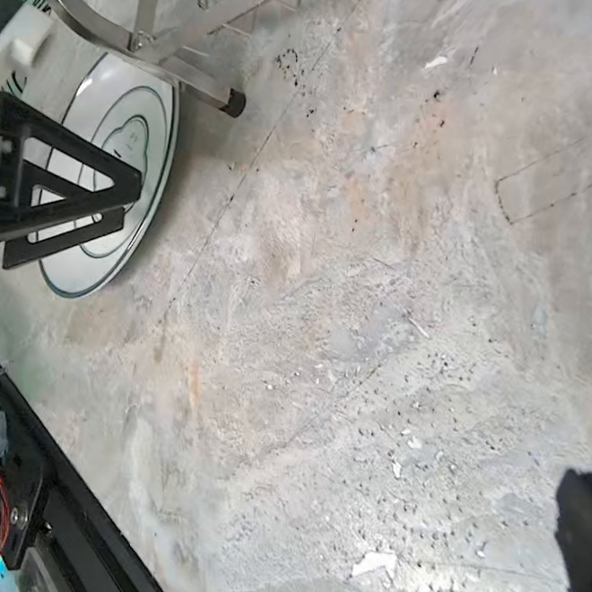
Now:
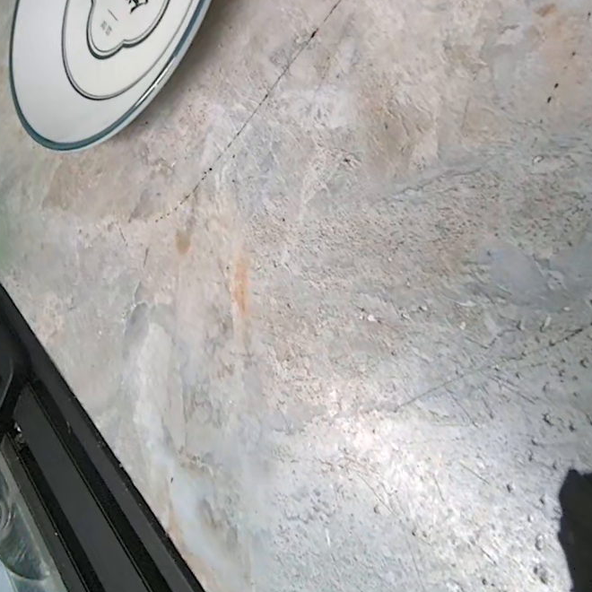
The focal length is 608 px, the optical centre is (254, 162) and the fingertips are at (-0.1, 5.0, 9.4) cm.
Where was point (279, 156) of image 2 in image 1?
[215, 283]
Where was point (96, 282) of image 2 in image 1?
[101, 396]
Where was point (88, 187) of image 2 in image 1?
[95, 324]
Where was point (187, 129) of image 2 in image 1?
[158, 272]
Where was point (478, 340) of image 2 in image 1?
[325, 388]
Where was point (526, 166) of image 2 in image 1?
[343, 272]
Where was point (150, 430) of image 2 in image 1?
[140, 501]
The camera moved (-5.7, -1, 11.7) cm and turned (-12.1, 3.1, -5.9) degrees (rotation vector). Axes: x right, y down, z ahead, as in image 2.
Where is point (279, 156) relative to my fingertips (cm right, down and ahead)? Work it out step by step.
Same point in image 1: (215, 283)
Lens distortion: small
Corrected for the turn = (215, 283) rotated by (12.1, -3.1, 5.9) degrees = (177, 147)
Disparity in x = 177 - 279 = -102 px
Pixels from centre = 177 - 254 = -77 px
Depth = (focal length × move right - pixels from centre × move ahead) / disparity = (608 × (-5.7) - (-77) × 11.7) / (-102) = (-3465.6 - (-900.9)) / (-102) = -2564.7 / (-102) = 25.1 cm
Right of the camera = (x - centre x) × depth / focal length = (279 - 254) × 25.1 / 608 = 1.0 cm
Down from the camera = (y - centre y) × depth / focal length = (156 - 162) × 25.1 / 608 = -0.2 cm
From the fingertips = (right, down, depth) - fingertips = (1.0, -0.2, 25.1) - (-0.1, 5.0, 9.4) = (1.1, -5.2, 15.7) cm
If I closed now, would that point be between the fingertips? no
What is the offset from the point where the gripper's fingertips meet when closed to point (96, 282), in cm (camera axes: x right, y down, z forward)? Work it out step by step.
Same point in image 1: (101, 396)
Lens distortion: small, but non-square pixels can throw off triangulation
Depth ≈ 31.5 cm
Right of the camera ≈ -8.2 cm
Down from the camera ≈ 5.9 cm
From the fingertips = (right, down, depth) - fingertips = (-8.2, 5.9, 31.5) - (-0.1, 5.0, 9.4) = (-8.1, 0.9, 22.1) cm
If I closed now, would that point be between the fingertips? no
